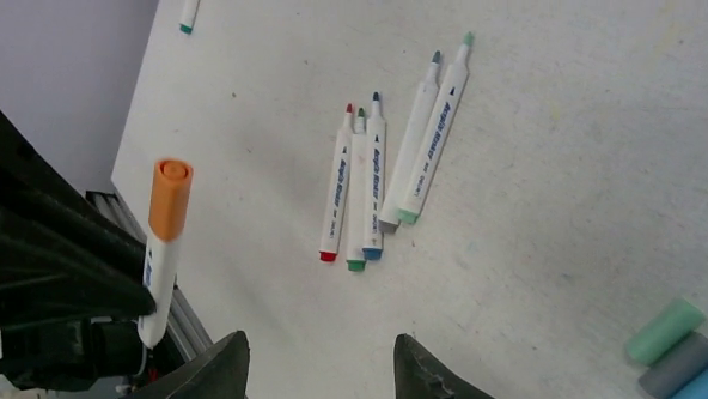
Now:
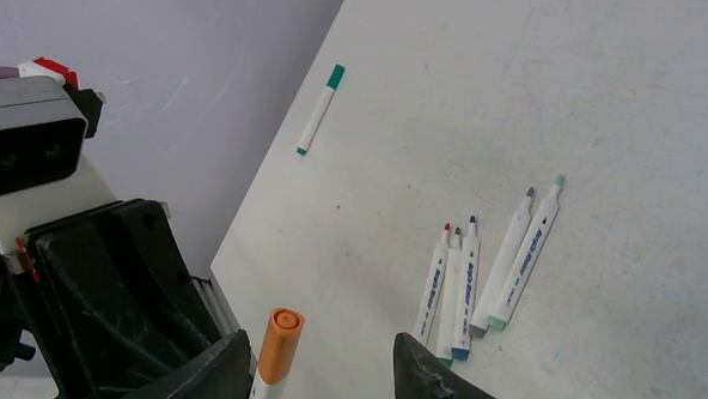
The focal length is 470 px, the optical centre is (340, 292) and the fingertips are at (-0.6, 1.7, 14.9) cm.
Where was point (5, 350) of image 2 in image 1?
out of view
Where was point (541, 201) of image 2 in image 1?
[448, 67]
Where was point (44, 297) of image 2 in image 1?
out of view
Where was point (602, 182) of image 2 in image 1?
[514, 37]
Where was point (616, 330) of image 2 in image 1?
[530, 213]
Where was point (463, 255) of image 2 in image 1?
[368, 141]
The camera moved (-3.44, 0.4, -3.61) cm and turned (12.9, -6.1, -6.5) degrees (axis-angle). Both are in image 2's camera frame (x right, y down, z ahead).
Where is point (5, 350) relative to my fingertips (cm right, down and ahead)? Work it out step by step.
Same point in image 1: out of view, so can't triangulate
Depth ≈ 28.5 cm
Right of the camera ≈ -20.6 cm
Down from the camera ≈ 3.6 cm
Offset = (right, down, depth) - fingertips = (-20.6, 3.6, 28.5) - (-0.6, 1.7, 14.9) = (-20.0, 1.9, 13.6) cm
Would the fingertips close on that exact spot? no
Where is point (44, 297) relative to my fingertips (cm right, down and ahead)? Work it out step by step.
Same point in image 1: out of view, so can't triangulate
Depth ≈ 20.6 cm
Right of the camera = (x - centre x) · depth / focal length = (44 - 340) · 20.6 / 470 = -13.0 cm
Down from the camera = (y - centre y) · depth / focal length = (297 - 292) · 20.6 / 470 = 0.2 cm
Offset = (right, down, depth) - fingertips = (-13.0, 0.2, 20.6) - (-0.6, 1.7, 14.9) = (-12.4, -1.5, 5.7) cm
Would the fingertips close on that exact spot? no
